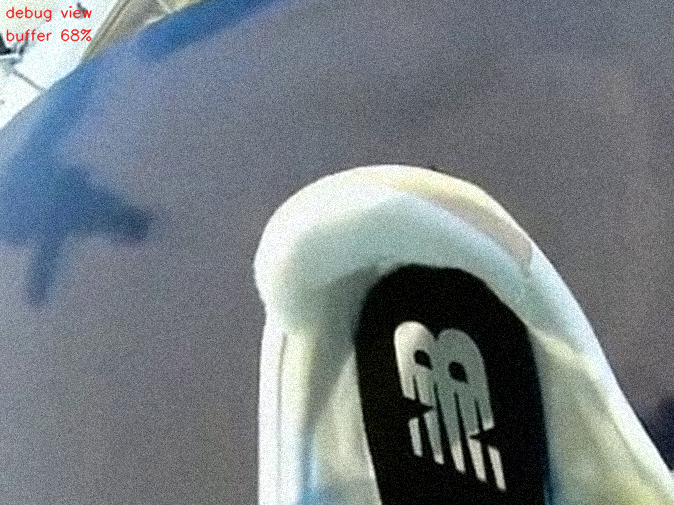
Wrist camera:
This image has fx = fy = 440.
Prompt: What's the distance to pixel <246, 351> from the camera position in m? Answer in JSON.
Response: {"answer_m": 0.212}

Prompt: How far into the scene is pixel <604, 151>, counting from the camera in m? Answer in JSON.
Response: {"answer_m": 0.179}

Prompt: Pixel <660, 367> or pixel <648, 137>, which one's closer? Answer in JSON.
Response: {"answer": "pixel <660, 367>"}

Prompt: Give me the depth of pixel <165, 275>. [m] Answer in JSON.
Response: {"answer_m": 0.250}

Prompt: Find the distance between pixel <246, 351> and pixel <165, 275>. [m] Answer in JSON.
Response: {"answer_m": 0.078}

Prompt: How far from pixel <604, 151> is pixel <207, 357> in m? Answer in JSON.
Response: {"answer_m": 0.225}

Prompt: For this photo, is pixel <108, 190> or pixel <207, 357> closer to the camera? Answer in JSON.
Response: {"answer": "pixel <207, 357>"}

